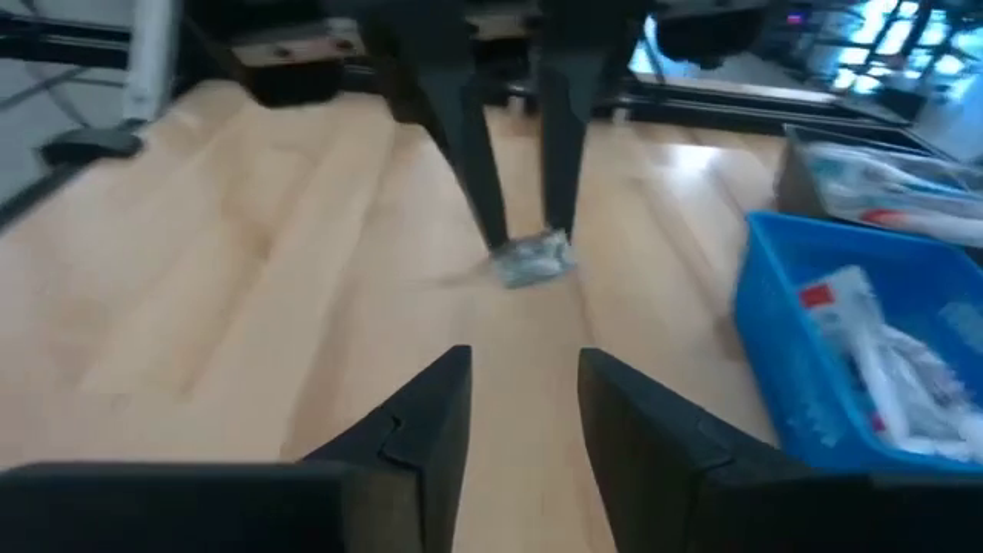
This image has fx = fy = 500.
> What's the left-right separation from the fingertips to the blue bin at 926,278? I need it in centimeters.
Probably 21.8cm to the right.
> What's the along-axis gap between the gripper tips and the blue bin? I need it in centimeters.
14.6cm or so.
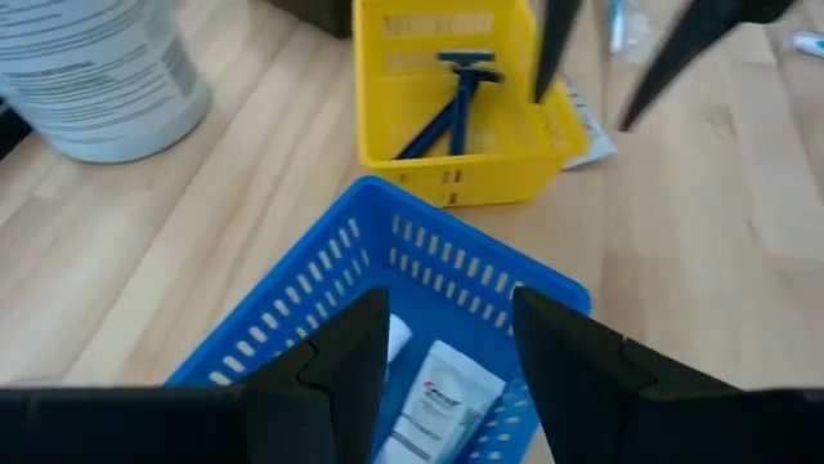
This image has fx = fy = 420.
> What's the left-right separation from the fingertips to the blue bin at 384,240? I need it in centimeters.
Probably 2.6cm to the left.
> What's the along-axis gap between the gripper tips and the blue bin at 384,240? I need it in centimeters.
10.3cm or so.
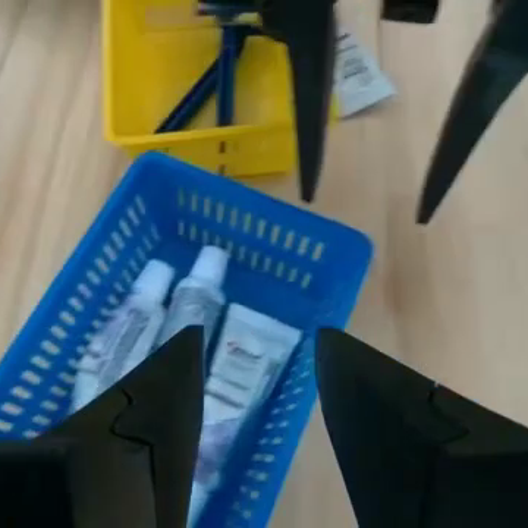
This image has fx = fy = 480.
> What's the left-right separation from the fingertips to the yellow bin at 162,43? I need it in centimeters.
Probably 5.0cm to the left.
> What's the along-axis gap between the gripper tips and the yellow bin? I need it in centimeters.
25.9cm or so.
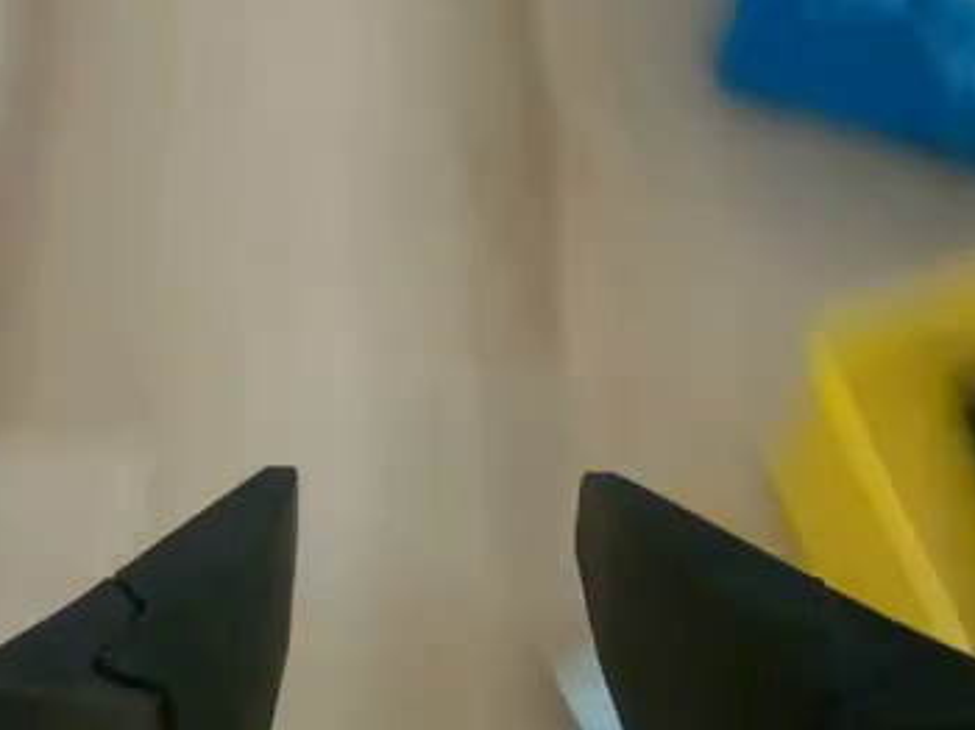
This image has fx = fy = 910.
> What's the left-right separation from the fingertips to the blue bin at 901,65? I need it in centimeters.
Probably 10.2cm to the right.
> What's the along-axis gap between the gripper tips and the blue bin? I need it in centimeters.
10.5cm or so.
